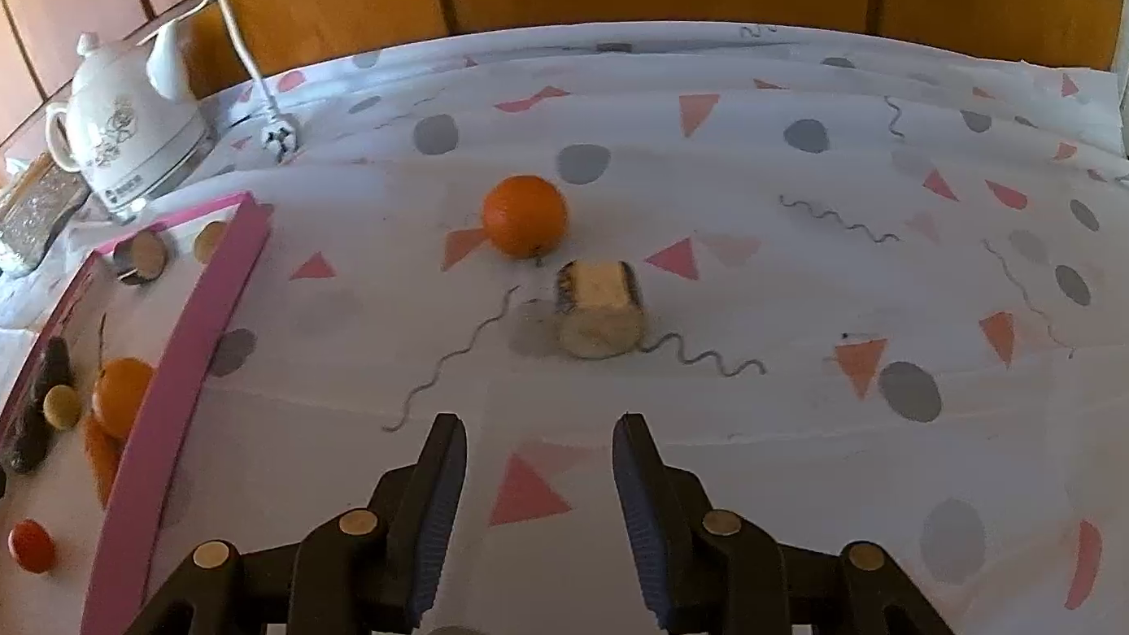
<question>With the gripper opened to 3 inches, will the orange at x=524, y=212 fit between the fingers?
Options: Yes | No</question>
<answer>Yes</answer>
